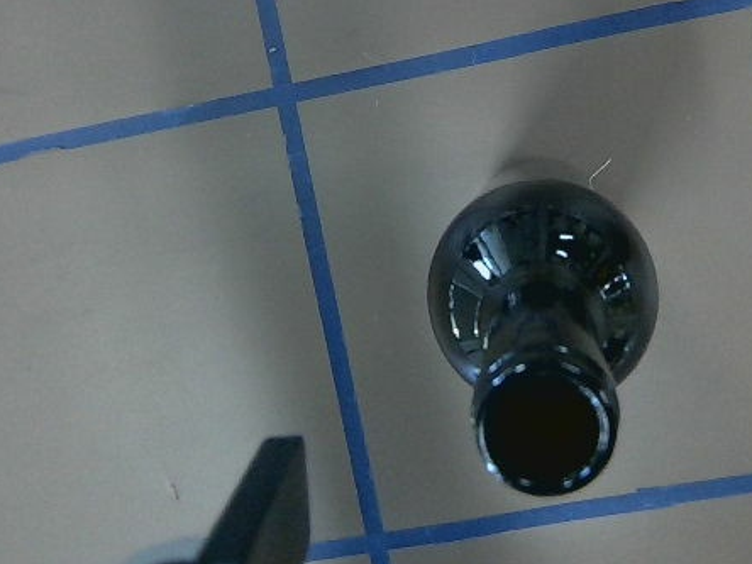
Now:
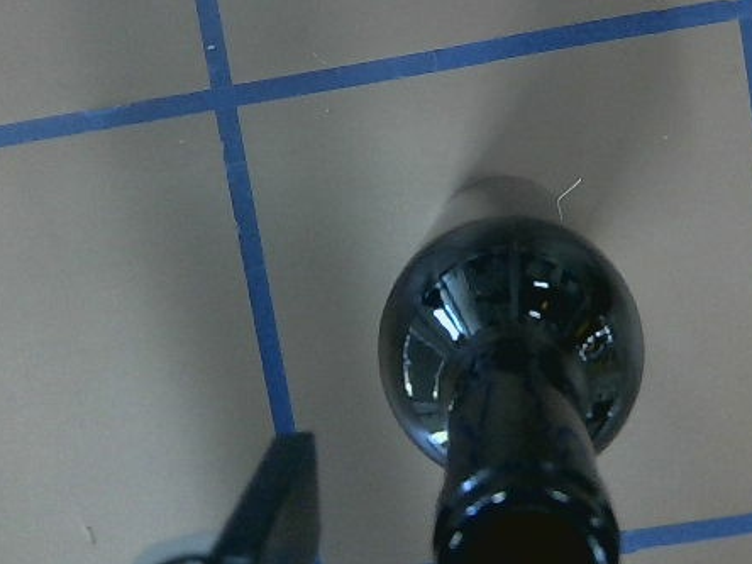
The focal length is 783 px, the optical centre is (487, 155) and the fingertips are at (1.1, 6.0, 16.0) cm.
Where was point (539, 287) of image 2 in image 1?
[564, 239]
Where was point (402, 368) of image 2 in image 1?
[448, 314]
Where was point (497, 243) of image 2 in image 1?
[527, 202]
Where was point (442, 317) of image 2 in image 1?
[479, 266]
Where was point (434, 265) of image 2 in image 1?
[472, 223]
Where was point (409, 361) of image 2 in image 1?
[454, 308]
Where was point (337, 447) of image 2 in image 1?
[395, 403]
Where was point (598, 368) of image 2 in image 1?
[616, 309]
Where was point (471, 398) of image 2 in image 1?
[506, 330]
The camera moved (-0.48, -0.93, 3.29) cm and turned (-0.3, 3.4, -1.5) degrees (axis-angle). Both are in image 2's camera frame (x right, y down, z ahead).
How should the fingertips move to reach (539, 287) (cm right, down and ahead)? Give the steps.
In image 1: (564, 239)
Lens distortion: small
Corrected for the turn = (564, 239) rotated by (0.3, -3.4, 1.5) degrees = (515, 236)
Parallax in y = 236 - 287 = -51 px
Pixels from centre = 236 - 155 = 81 px
Depth = (focal length × move down - pixels from centre × move ahead) / parallax = (783 × (-0.93) - 81 × 3.29) / (-51) = (-728.19 - 266.49) / (-51) = -994.68 / (-51) = 19.5 cm
Right of the camera = (x - centre x) × depth / focal length = (539 - 487) × 19.5 / 783 = 1.3 cm
Down from the camera = (y - centre y) × depth / focal length = (287 - 155) × 19.5 / 783 = 3.3 cm
Offset = (right, down, depth) - fingertips = (1.3, 3.3, 19.5) - (1.1, 6.0, 16.0) = (0.2, -2.7, 3.5) cm
Between the fingers? no
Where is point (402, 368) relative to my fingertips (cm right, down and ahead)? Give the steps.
In image 1: (448, 314)
Lens distortion: small
Corrected for the turn = (448, 314) rotated by (0.3, -3.4, 1.5) degrees = (397, 309)
Parallax in y = 309 - 368 = -59 px
Pixels from centre = 309 - 155 = 154 px
Depth = (focal length × move down - pixels from centre × move ahead) / parallax = (783 × (-0.93) - 154 × 3.29) / (-59) = (-728.19 - 506.66) / (-59) = -1234.85 / (-59) = 20.9 cm
Right of the camera = (x - centre x) × depth / focal length = (402 - 487) × 20.9 / 783 = -2.3 cm
Down from the camera = (y - centre y) × depth / focal length = (368 - 155) × 20.9 / 783 = 5.7 cm
Offset = (right, down, depth) - fingertips = (-2.3, 5.7, 20.9) - (1.1, 6.0, 16.0) = (-3.4, -0.3, 4.9) cm
Between the fingers? no
